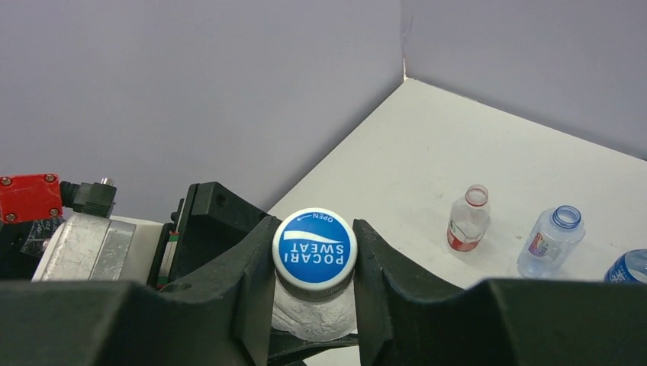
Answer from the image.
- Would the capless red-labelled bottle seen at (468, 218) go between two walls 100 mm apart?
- Yes
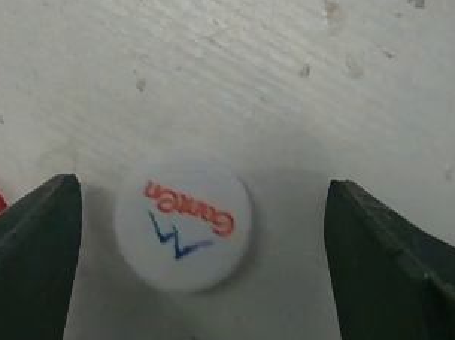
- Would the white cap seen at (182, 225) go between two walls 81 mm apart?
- Yes
